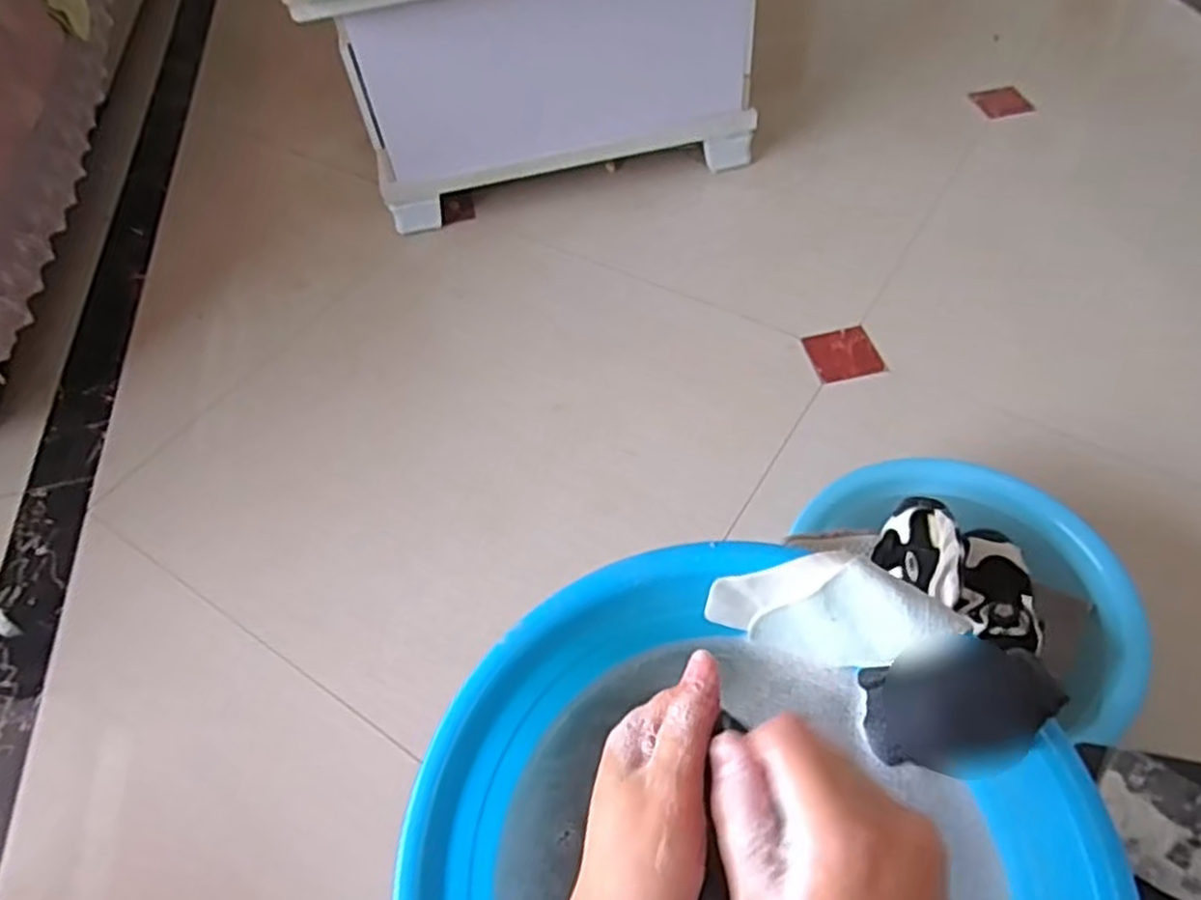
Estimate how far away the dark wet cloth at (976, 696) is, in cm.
45.4
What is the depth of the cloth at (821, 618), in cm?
49.3
